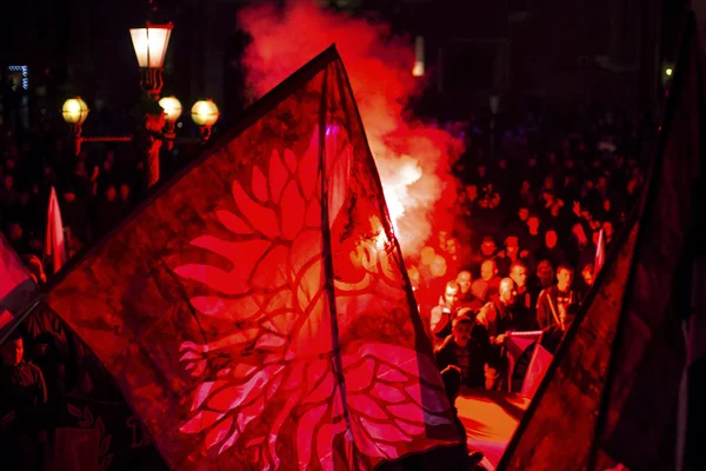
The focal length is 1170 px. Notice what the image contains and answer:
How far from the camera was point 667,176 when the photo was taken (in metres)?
3.88

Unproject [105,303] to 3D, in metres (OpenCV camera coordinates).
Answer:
(-0.97, 0.26, 4.56)

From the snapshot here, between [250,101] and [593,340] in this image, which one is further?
[250,101]

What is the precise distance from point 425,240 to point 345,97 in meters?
6.61

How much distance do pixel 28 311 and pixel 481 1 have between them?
34.4 metres

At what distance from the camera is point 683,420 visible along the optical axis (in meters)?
3.71

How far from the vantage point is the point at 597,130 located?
2958 centimetres

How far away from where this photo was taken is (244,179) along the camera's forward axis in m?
5.09

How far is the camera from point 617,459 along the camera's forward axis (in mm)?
3879

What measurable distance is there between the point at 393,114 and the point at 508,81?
25840mm

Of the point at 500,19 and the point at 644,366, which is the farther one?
the point at 500,19

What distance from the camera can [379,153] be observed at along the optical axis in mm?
11477

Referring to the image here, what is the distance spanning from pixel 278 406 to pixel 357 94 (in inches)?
249

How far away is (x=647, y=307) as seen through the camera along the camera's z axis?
12.8 ft

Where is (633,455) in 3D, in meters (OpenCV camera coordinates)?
(0.92, 0.72, 3.82)

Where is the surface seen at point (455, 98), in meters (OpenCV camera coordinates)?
(3.19, -4.24, 36.06)

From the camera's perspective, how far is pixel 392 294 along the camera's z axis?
561cm

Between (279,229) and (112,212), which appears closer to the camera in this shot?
(279,229)

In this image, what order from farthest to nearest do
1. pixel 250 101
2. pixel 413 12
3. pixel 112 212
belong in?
pixel 413 12 → pixel 112 212 → pixel 250 101

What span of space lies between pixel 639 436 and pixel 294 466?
1756mm

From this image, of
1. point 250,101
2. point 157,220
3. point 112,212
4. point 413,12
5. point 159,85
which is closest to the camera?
point 157,220

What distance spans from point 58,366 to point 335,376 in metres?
2.57

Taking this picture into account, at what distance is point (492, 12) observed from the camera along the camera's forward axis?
37000 millimetres
